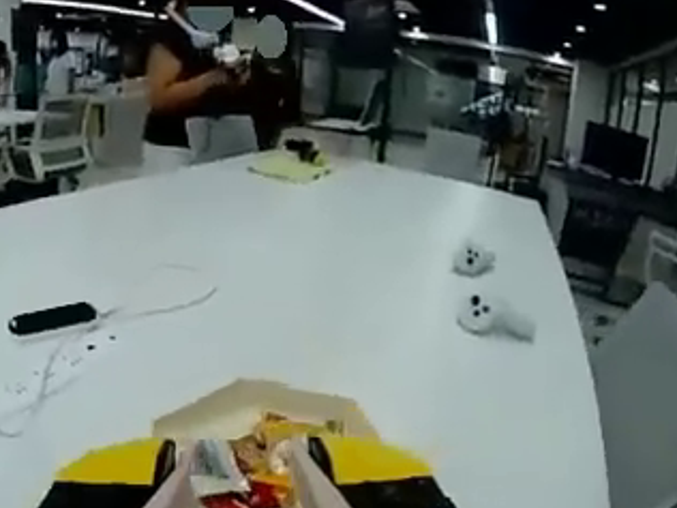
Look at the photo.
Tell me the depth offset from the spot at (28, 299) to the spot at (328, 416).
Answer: -10.6 centimetres
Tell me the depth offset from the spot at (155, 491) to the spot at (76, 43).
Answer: 421.8 centimetres
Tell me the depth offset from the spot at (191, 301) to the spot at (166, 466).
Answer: -52.5 centimetres
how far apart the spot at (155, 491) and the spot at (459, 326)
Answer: 64.7 centimetres
